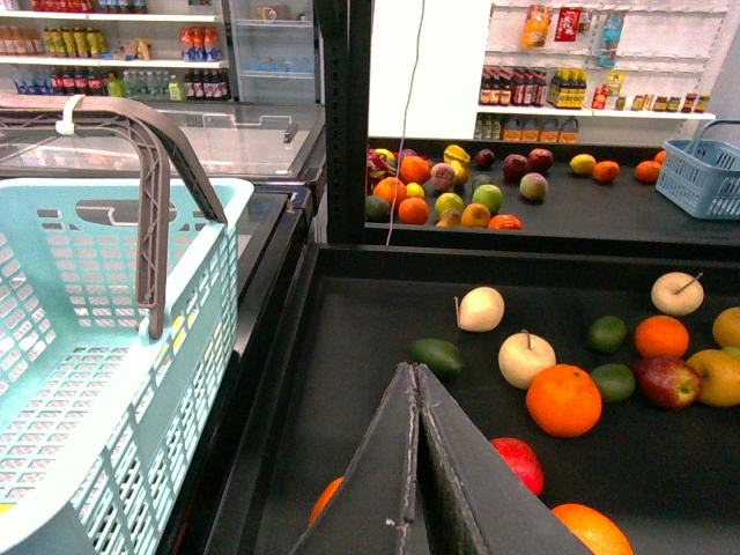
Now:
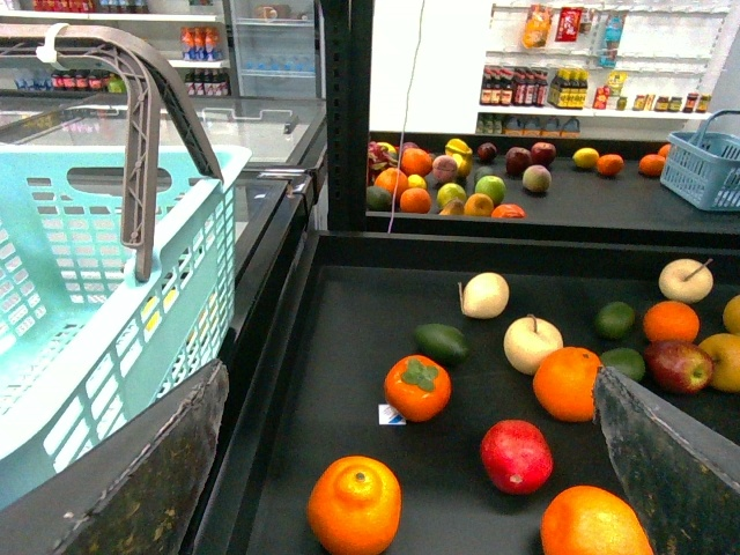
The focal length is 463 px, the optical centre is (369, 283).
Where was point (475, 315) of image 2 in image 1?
[471, 328]
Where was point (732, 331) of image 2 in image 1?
[721, 345]
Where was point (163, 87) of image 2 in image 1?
[172, 148]
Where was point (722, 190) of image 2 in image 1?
[716, 198]
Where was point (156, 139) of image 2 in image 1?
[167, 202]
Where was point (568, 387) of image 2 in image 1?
[559, 404]
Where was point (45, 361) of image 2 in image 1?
[56, 386]
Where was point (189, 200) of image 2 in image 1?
[195, 248]
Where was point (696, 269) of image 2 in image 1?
[688, 283]
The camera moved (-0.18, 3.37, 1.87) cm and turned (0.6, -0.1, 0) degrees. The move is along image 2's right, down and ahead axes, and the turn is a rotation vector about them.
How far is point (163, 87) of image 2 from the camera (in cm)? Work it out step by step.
In image 1: (172, 148)
Lens distortion: small
Without the rotation = (172, 148) rotated by (-0.6, 0.1, 0) degrees = (174, 153)
Disparity in y = 153 - 87 = 66 px
Pixels from centre = 153 - 283 = -130 px
Depth = (focal length * move down - pixels from centre * move ahead) / disparity = (463 * 3.37 - (-130) * 1.87) / 66 = (1560.31 - (-243.1)) / 66 = 1803.41 / 66 = 27.3 cm
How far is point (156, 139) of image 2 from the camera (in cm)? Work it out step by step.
In image 1: (167, 202)
Lens distortion: small
Without the rotation = (167, 202) rotated by (-0.6, 0.1, 0) degrees = (168, 207)
Disparity in y = 207 - 139 = 68 px
Pixels from centre = 207 - 283 = -76 px
Depth = (focal length * move down - pixels from centre * move ahead) / disparity = (463 * 3.37 - (-76) * 1.87) / 68 = (1560.31 - (-142.12)) / 68 = 1702.43 / 68 = 25.0 cm
